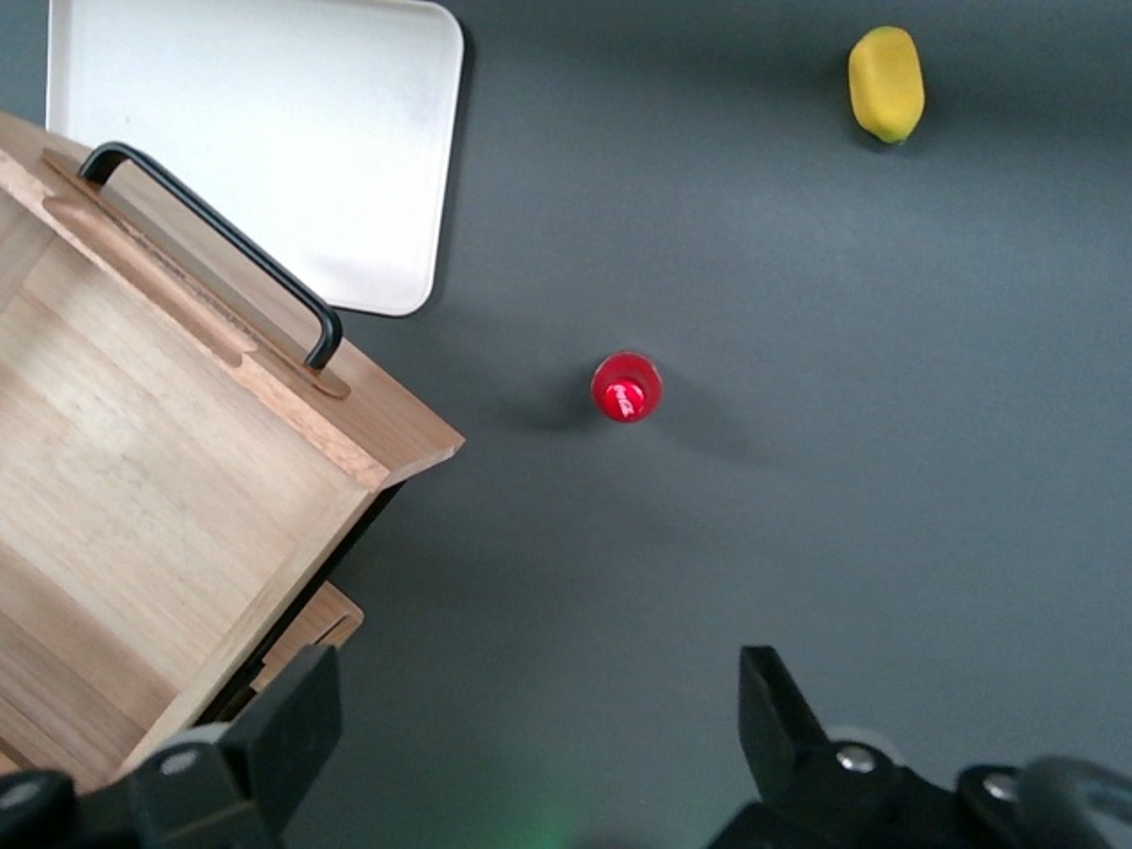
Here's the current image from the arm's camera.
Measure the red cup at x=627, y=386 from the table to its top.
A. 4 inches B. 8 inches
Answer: B
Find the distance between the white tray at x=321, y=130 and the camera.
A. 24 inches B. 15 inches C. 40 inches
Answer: A
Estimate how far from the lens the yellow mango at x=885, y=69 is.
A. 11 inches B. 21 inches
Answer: B
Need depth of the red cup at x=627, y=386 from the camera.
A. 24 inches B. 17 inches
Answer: B
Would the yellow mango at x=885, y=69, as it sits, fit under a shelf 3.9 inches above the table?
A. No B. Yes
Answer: B
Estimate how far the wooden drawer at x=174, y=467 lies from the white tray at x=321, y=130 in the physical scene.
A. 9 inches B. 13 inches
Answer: B
